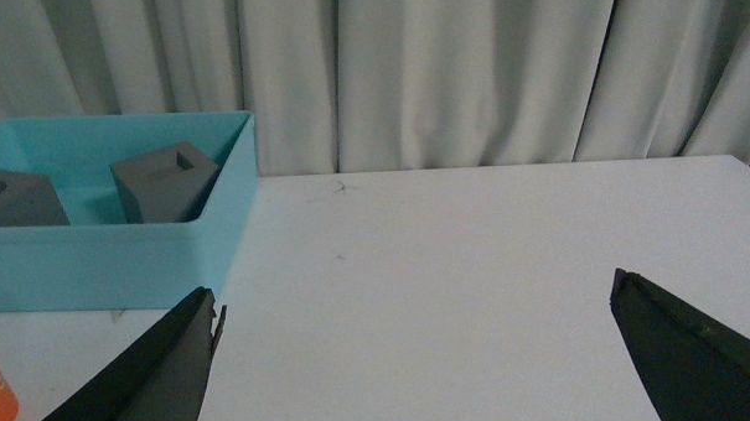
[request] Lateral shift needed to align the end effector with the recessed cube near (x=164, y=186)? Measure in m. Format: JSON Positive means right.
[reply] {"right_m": -0.198}
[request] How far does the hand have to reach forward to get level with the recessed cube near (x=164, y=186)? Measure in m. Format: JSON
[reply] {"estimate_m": 0.345}
